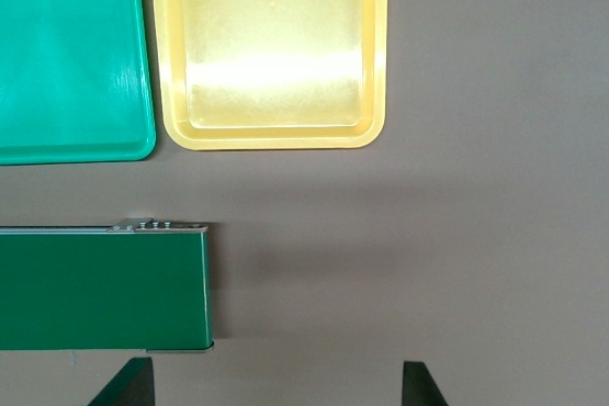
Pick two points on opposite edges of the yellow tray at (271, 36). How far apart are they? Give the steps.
True size ≈ 26.5 cm
Edges: (158, 51), (385, 51)
Size in the image = 385 - 158 = 227 px
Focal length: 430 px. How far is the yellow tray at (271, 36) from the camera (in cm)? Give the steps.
Distance from the camera = focal length × true size / size in the image = 430 × 26.5 / 227 = 50.2 cm
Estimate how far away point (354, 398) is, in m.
0.616
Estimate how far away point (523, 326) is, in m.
0.595
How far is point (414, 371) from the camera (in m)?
0.138
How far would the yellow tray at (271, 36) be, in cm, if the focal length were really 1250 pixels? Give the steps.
Distance from the camera = focal length × true size / size in the image = 1250 × 26.5 / 227 = 145.9 cm
